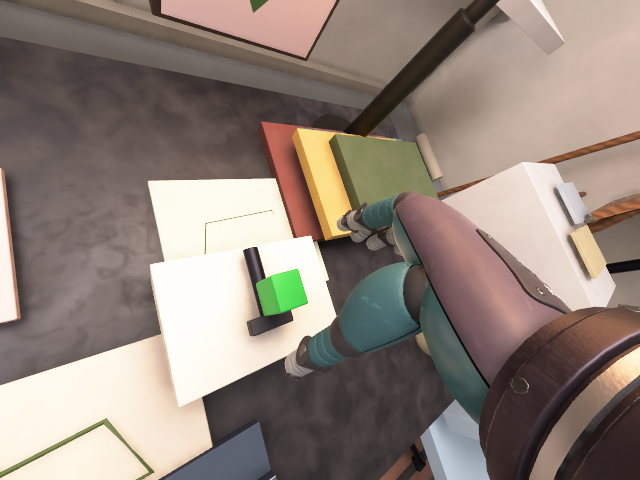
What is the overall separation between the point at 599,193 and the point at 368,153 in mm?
2073

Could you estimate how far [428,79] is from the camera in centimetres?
242.3

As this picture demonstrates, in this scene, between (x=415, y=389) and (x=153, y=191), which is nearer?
(x=153, y=191)

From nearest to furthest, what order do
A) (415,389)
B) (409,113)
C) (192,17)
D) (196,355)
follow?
1. (196,355)
2. (192,17)
3. (415,389)
4. (409,113)

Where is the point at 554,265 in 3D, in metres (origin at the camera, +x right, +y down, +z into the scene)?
(0.992, 0.108, 1.070)

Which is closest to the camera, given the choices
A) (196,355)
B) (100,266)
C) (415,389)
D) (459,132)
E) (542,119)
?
(196,355)

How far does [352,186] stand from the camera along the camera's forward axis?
477 mm

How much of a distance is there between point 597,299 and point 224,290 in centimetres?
149.7

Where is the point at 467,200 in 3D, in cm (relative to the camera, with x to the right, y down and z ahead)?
(76.1, -20.4, 130.5)

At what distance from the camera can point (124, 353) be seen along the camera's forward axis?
306mm

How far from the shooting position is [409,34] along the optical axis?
1.871 m

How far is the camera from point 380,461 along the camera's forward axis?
1.462 ft

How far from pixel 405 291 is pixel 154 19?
6.034 ft

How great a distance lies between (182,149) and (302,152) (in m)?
0.207

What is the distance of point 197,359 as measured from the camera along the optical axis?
0.252 metres

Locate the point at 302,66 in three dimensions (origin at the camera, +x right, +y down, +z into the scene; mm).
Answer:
(-123, -1221, 1779)

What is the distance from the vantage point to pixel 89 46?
1152mm

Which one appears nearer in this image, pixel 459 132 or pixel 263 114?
pixel 263 114

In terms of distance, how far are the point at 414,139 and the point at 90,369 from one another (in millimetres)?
2726

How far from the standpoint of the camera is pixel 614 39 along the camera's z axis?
59.59 inches

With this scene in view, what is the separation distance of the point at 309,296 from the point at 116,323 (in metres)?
0.245

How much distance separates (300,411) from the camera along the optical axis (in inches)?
15.80

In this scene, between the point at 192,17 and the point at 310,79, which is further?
the point at 310,79
